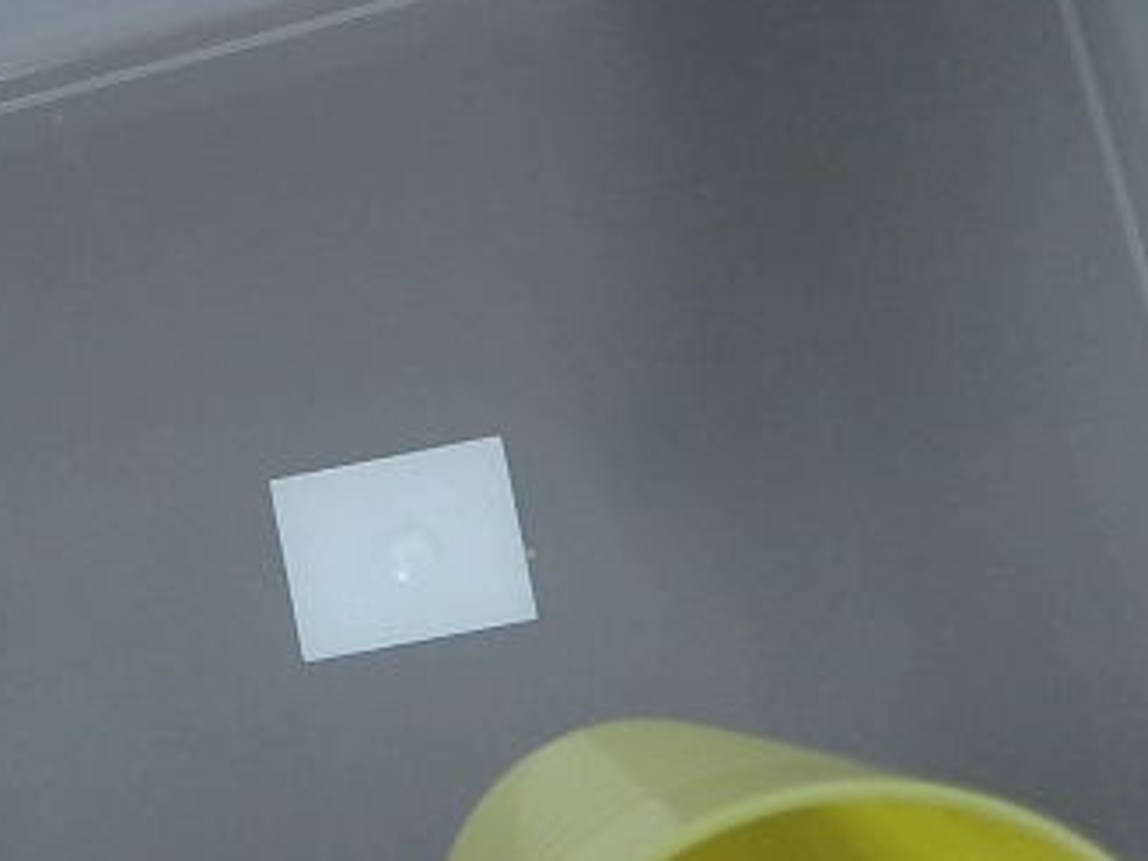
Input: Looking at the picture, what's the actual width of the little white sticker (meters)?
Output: 0.044
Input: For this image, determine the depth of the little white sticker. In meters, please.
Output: 0.308
